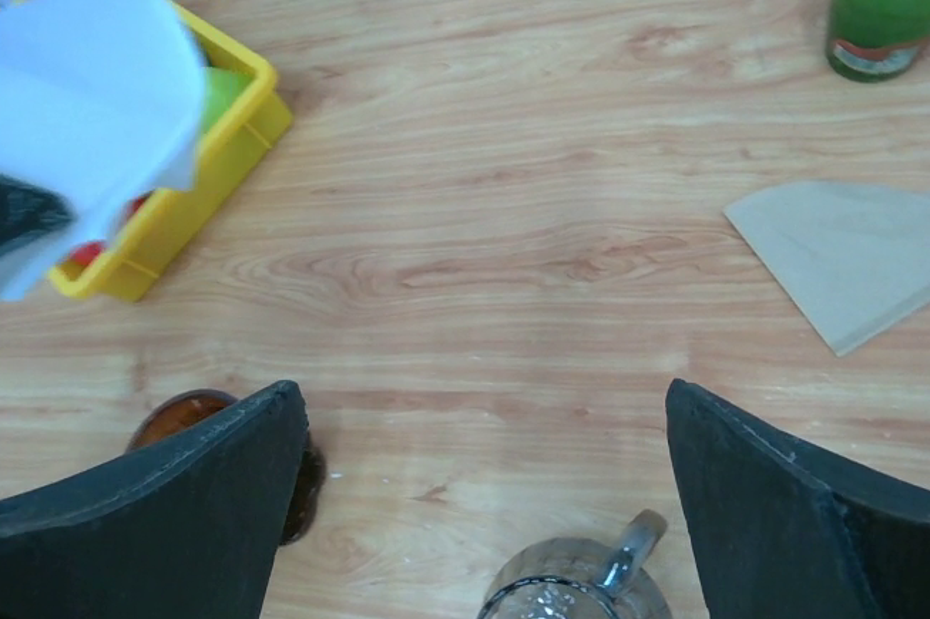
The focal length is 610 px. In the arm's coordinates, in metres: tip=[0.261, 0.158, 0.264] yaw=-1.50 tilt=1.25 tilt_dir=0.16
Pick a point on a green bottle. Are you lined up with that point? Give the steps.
Green bottle: at (887, 17)
Spot straight below the gripper: (593, 492)
Gap right in the image ~ 0.199 m
Gap up in the image ~ 0.257 m
Image right, in the arm's axes = (cos(yaw), sin(yaw)) = (cos(-1.50), sin(-1.50)) = (0.071, -0.997)
Image up, in the arm's axes = (-sin(yaw), cos(yaw)) = (0.997, 0.071)
Move = gap right * image right + gap up * image up = 0.199 * (0.071, -0.997) + 0.257 * (0.997, 0.071) = (0.270, -0.180) m
Target = tip + move = (0.261, 0.158) + (0.270, -0.180) = (0.531, -0.022) m
Length of the move = sqrt(0.270**2 + (-0.180)**2) = 0.324 m
Lined up (within 0.02 m)? 0.324 >= 0.02, so no
